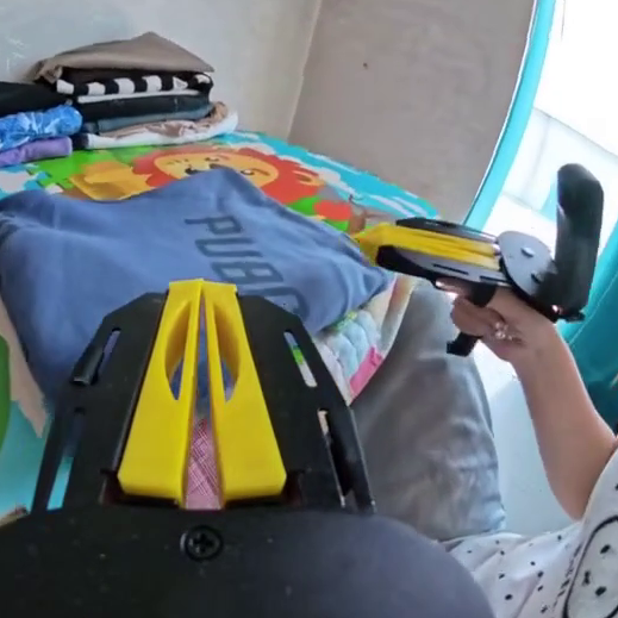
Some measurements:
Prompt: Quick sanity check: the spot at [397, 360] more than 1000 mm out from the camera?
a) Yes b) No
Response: b

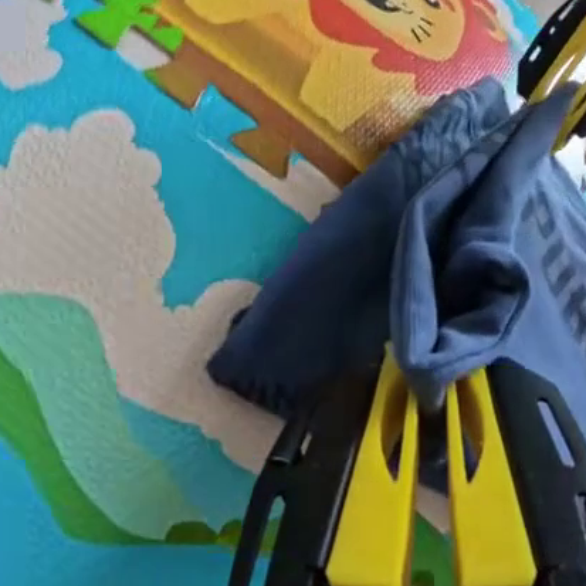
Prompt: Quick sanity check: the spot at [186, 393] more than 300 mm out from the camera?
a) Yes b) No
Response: b

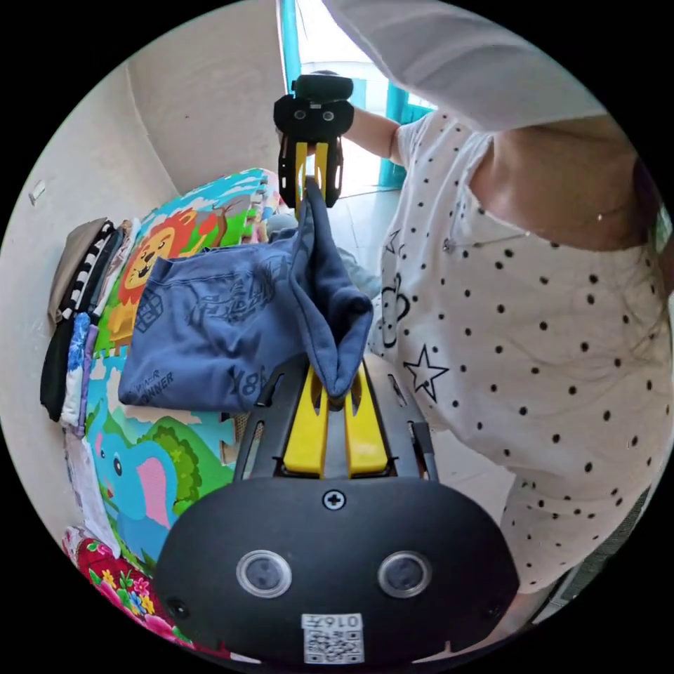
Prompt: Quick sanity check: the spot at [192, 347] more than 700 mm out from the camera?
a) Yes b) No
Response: b

